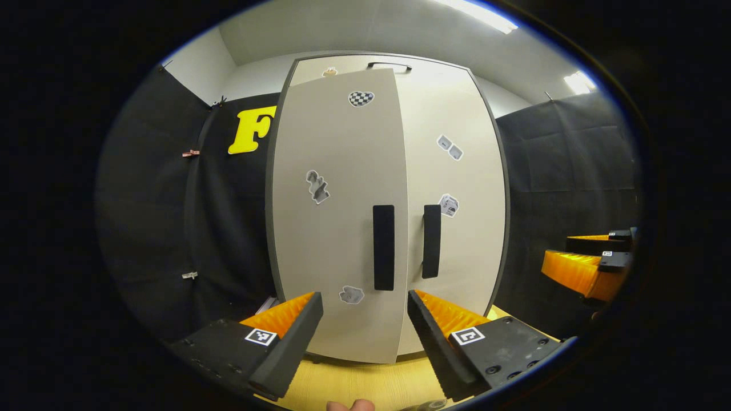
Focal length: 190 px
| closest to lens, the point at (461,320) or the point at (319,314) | the point at (461,320) |
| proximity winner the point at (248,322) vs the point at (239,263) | the point at (248,322) |
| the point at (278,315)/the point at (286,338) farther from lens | the point at (278,315) |
